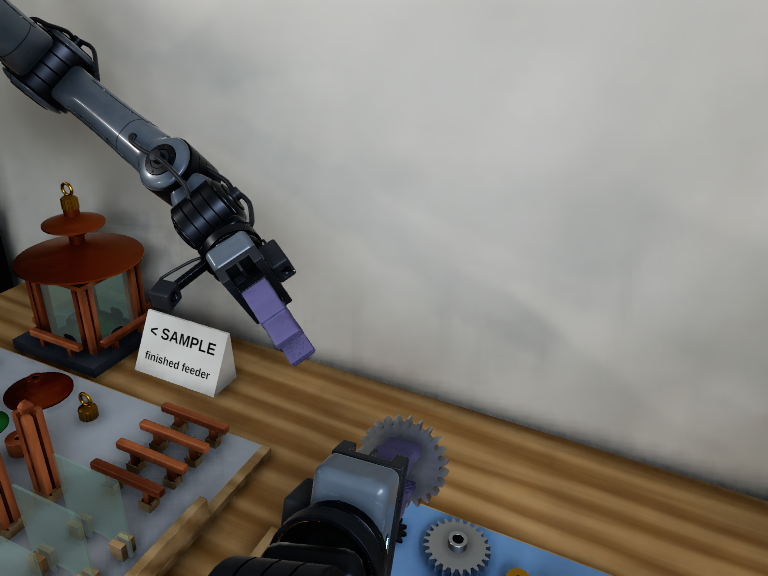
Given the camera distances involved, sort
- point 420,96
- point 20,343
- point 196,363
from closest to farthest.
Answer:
point 420,96, point 196,363, point 20,343

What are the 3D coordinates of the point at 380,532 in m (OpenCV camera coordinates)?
(-0.002, 0.146, 0.371)

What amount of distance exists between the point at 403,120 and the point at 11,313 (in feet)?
2.77

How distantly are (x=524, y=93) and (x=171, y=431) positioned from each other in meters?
0.63

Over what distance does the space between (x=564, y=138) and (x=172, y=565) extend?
2.228 ft

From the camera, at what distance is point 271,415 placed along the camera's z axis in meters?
0.94

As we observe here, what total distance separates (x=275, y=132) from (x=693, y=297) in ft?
2.02

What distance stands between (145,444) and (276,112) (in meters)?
0.51

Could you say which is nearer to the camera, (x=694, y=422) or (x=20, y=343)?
(x=694, y=422)

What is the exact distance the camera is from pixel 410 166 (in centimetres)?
85.5

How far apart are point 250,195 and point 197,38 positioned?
240mm

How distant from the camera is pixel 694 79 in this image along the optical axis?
26.56 inches

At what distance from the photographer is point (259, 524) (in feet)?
2.50

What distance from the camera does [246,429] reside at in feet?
3.00

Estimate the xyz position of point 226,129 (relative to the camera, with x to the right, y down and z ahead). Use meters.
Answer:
(-0.242, -0.244, 0.956)

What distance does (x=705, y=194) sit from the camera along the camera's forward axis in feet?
2.35

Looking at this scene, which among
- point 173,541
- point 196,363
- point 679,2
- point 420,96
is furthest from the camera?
point 196,363

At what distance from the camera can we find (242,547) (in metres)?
0.73

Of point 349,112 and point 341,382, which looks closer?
point 349,112

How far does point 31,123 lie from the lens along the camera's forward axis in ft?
3.70

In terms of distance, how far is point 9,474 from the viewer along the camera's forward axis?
80.1 centimetres

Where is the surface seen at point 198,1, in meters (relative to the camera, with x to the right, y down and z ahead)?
(-0.264, -0.408, 0.884)

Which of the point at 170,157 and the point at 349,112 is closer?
the point at 170,157
